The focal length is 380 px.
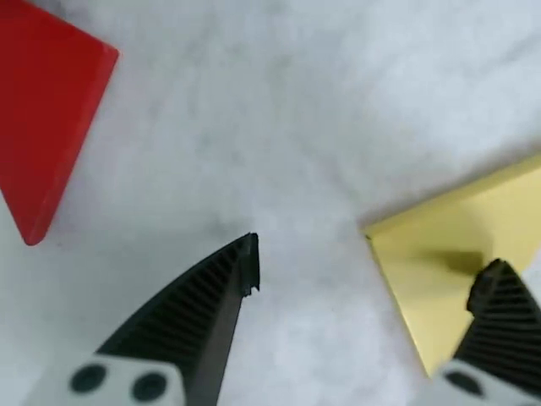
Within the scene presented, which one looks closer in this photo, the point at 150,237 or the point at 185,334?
the point at 185,334

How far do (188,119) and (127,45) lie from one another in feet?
0.093

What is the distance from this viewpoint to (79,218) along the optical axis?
127 millimetres

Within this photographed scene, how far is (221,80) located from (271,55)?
0.68 inches

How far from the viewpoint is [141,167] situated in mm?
125

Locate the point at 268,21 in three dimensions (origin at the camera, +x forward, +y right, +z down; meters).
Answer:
(0.114, -0.003, -0.054)

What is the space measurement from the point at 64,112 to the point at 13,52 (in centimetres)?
2.3

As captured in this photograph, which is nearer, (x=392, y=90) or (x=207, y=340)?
(x=207, y=340)

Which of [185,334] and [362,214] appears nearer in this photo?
[185,334]

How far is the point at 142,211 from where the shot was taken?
0.126m

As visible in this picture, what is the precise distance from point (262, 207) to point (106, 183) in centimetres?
5.2

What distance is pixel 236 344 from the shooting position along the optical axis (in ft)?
0.440

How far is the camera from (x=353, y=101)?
0.389ft

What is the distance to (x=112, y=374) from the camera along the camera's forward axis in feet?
0.238

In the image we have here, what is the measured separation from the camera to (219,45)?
11.6 centimetres

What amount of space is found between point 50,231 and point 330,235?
0.094 m

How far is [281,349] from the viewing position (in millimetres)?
134

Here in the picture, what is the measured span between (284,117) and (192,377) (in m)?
0.078

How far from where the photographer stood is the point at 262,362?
0.135m

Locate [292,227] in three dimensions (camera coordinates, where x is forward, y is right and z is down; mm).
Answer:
(125, 5, 8)

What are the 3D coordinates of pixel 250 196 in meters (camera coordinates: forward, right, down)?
(0.124, -0.009, -0.002)
